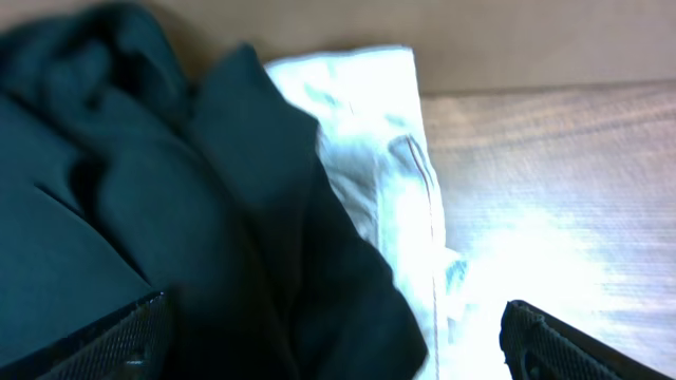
How far to the left or right of where the gripper is pointing is the white garment seen at (391, 158)?
A: 1 inch to the left B: 1 inch to the right

B

Tell me if the tool tip is pointed at the black shirt seen at (160, 212) with no more than 1.6 inches of miss.
A: Yes B: No

B

distance camera the white garment seen at (391, 158)
A: 3 inches B: 7 inches C: 4 inches D: 13 inches

B

